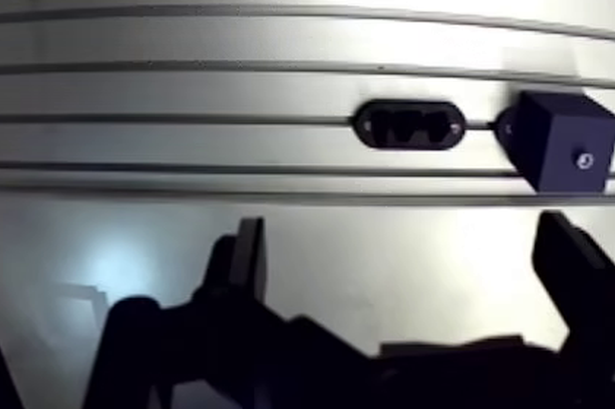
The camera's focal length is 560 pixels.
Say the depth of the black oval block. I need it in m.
0.492
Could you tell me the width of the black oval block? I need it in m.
0.045
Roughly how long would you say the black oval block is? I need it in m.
0.108
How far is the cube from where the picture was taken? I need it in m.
0.449
